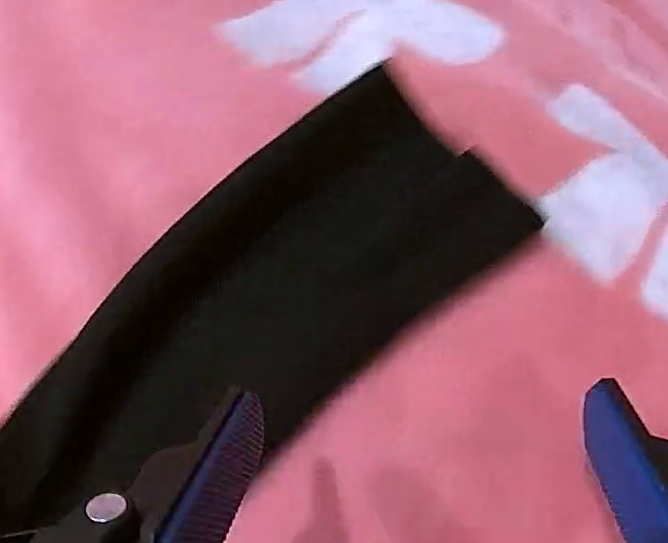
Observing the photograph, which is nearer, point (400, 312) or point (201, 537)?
point (201, 537)

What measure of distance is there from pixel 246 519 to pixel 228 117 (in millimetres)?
146

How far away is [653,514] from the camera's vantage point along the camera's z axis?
72mm

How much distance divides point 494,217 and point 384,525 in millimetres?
98

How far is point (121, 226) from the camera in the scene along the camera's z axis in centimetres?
22.8

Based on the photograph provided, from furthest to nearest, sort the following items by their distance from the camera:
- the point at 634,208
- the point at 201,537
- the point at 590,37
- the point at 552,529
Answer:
the point at 590,37 > the point at 634,208 > the point at 552,529 > the point at 201,537

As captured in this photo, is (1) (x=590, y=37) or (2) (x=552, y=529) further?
(1) (x=590, y=37)

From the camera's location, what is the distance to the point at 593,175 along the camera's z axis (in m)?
0.17

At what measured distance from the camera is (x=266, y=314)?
0.19m

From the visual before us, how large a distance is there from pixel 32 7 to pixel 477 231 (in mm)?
259

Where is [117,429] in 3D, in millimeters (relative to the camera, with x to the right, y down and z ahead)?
(-81, 58, 196)

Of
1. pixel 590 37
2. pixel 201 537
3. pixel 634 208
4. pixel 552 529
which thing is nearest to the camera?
pixel 201 537

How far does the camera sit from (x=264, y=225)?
19.7cm

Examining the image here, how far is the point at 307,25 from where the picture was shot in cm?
21.3

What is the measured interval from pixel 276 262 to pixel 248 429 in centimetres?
8.6

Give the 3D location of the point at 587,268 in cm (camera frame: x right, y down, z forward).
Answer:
(7.4, 0.0, 15.7)

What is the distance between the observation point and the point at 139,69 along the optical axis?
0.766 feet

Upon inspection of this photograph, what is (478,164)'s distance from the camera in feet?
0.60

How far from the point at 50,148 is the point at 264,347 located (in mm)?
155

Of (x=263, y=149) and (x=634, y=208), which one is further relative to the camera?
(x=263, y=149)

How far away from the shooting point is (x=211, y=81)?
0.728 ft

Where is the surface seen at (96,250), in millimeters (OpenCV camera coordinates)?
(-103, -8, 233)

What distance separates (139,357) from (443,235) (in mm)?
116
